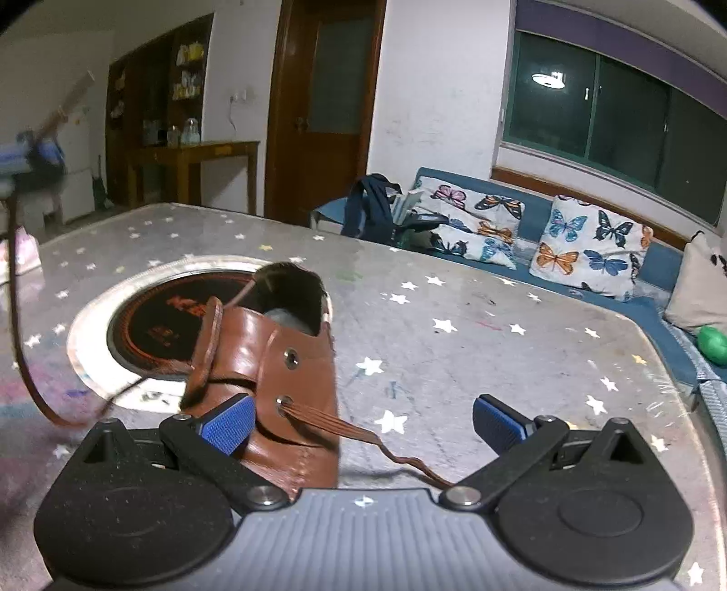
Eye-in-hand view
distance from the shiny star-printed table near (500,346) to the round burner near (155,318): 39.1 cm
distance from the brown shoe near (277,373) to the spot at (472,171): 198.1 cm
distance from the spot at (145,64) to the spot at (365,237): 404.1 cm
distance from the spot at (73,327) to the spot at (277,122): 241.5 cm
